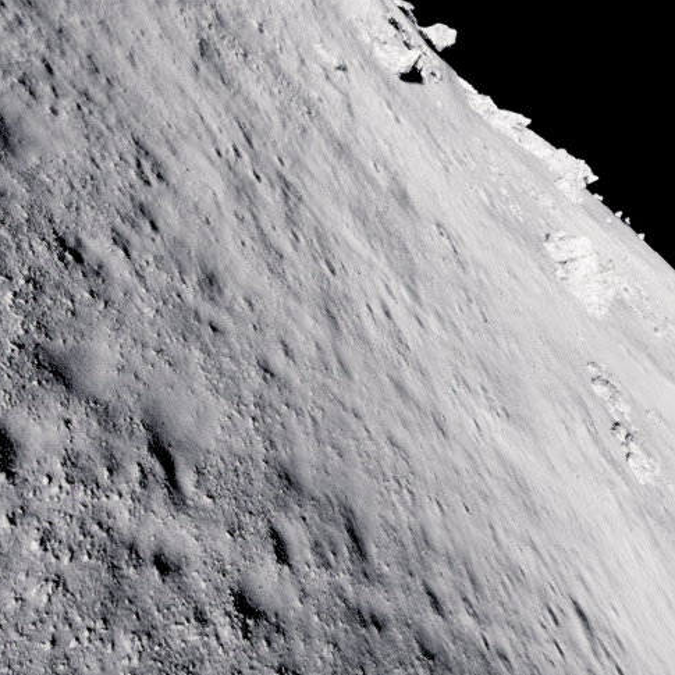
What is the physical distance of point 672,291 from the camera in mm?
45235

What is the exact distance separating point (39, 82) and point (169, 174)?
2.88m

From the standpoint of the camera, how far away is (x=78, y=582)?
4.89 m

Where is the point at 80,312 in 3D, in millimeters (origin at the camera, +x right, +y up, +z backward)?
(-3762, 392, -6443)

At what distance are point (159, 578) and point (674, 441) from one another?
30977 mm

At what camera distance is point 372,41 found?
3238 cm

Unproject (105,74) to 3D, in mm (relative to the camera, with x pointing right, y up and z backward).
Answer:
(-5577, 6328, -10028)

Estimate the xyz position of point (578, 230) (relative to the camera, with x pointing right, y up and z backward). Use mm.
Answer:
(22439, 10158, -41052)

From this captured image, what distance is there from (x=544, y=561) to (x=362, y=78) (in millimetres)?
27267

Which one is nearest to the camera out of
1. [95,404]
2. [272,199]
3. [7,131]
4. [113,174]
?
[95,404]

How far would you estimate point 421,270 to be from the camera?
61.8ft

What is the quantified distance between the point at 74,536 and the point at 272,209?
33.0 feet

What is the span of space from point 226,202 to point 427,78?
34213 millimetres

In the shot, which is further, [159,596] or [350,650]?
[350,650]

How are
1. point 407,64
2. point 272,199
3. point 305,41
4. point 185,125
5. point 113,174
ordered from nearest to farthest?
point 113,174 < point 185,125 < point 272,199 < point 305,41 < point 407,64

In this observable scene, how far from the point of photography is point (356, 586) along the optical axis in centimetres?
804

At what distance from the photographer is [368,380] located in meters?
12.0

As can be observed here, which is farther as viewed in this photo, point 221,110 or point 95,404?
point 221,110

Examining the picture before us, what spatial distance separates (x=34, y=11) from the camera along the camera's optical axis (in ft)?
29.9

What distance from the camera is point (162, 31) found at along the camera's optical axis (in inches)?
526

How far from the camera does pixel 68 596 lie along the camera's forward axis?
15.6 ft

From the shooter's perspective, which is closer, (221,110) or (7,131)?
(7,131)

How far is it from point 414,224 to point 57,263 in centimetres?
1686
